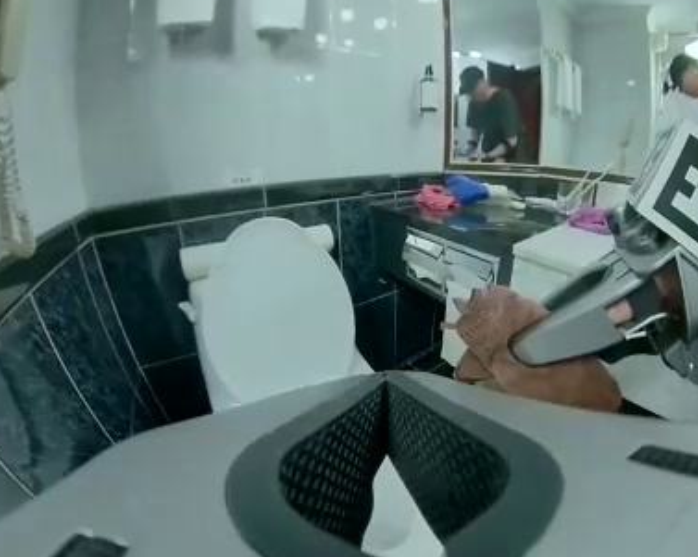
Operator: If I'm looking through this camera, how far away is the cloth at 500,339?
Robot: 18.7 centimeters
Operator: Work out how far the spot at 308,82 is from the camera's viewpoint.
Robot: 67.0 centimeters
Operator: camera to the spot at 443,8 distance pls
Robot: 72.8 centimeters
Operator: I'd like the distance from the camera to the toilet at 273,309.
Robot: 64.0 centimeters
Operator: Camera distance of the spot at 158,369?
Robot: 78.4 centimeters
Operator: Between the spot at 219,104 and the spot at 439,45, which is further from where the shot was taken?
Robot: The spot at 439,45
